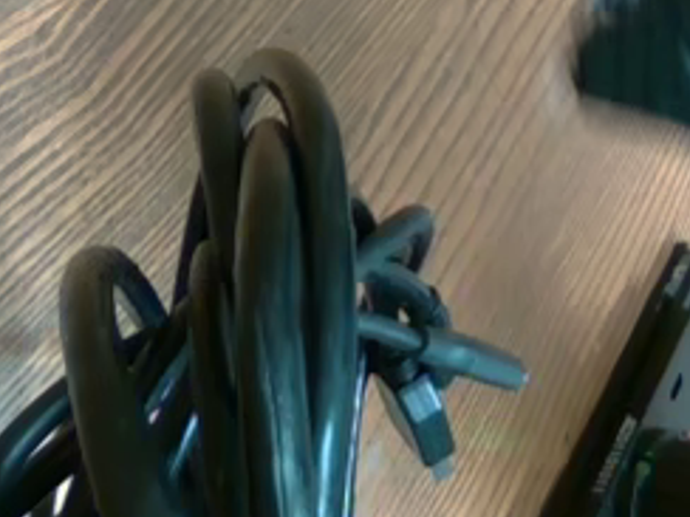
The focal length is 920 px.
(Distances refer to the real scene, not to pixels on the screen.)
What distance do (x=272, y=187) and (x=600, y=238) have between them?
39.5cm

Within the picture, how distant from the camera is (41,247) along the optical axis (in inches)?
9.39

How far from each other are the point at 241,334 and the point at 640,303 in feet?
1.45

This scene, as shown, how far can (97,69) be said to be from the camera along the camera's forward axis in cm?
25.3

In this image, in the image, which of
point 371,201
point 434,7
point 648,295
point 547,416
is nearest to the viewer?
point 371,201

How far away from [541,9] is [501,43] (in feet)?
0.12

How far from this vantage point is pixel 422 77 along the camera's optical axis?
1.166ft

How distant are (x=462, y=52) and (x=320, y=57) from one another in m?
0.08

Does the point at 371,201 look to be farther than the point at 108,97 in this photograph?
Yes

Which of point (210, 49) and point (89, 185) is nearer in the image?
point (89, 185)

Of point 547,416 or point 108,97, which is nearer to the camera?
point 108,97

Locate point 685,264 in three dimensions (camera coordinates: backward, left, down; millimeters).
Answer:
(-503, -182, 4)

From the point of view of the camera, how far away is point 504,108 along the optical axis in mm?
395

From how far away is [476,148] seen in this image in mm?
380

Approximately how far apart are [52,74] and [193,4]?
54 mm

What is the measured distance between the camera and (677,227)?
0.52 metres

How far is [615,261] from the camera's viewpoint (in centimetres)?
46.5

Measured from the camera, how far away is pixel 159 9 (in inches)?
10.56

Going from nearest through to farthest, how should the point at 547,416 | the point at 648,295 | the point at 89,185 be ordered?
the point at 89,185 < the point at 547,416 < the point at 648,295

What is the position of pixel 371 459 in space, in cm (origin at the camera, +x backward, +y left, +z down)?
(-32.9, -0.9, 7.3)

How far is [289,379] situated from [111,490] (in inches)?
0.65

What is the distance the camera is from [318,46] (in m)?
0.32

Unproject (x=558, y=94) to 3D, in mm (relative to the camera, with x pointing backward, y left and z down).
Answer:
(-427, -95, -73)
